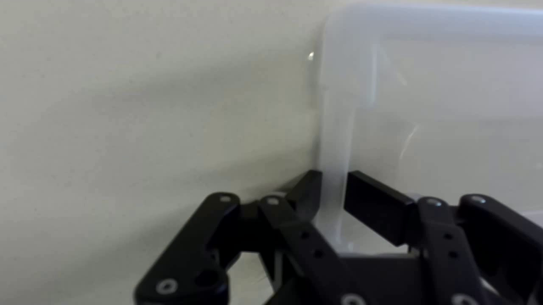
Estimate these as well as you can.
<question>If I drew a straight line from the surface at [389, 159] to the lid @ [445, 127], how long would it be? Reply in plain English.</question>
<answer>Around 1.4 in, point to point.</answer>
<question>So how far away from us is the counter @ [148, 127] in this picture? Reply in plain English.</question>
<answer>Somewhere near 5.5 in.</answer>
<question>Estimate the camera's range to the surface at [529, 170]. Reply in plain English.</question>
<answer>Its depth is about 7.6 in.</answer>
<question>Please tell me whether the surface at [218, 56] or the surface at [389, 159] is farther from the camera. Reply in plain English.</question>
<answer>Looks like the surface at [389, 159].</answer>
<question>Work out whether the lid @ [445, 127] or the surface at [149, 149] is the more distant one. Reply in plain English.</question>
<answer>That would be the lid @ [445, 127].</answer>
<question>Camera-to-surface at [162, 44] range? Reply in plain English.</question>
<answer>About 5.1 in.</answer>
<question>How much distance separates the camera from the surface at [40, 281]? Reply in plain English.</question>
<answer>Estimated at 6.0 in.</answer>
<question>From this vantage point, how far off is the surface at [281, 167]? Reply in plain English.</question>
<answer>Its depth is about 6.3 in.</answer>
